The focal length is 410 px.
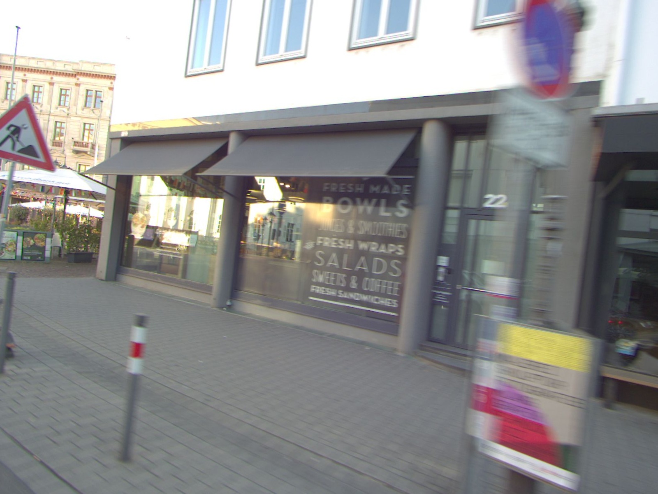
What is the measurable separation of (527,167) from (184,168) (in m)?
8.17

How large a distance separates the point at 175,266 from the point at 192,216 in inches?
1474

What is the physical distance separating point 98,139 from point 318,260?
1627 inches

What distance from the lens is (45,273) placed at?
11.1m

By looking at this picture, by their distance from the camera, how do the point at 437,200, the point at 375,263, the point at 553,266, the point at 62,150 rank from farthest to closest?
1. the point at 62,150
2. the point at 375,263
3. the point at 437,200
4. the point at 553,266

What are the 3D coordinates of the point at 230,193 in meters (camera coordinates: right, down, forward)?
(-2.21, -1.14, 9.06)

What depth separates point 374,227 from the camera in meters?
7.66

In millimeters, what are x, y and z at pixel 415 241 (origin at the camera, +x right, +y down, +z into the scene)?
(1466, -83, 6874)

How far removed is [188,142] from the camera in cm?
1017

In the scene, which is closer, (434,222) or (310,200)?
(434,222)

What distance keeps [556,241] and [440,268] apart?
450 centimetres

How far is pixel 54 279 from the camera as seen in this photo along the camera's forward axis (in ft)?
33.6

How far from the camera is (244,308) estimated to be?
352 inches

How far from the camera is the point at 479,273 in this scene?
22.5ft

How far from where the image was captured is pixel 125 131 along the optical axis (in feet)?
36.1

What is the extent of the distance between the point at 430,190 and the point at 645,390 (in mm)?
3913

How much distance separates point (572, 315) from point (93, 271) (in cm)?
1296

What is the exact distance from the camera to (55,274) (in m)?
11.3

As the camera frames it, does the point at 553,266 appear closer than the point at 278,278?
Yes

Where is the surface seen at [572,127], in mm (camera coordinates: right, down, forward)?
(962, -453, 1638)

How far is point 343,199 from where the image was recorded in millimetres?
8009

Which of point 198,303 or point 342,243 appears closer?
point 342,243

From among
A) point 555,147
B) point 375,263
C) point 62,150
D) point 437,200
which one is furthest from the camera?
point 62,150
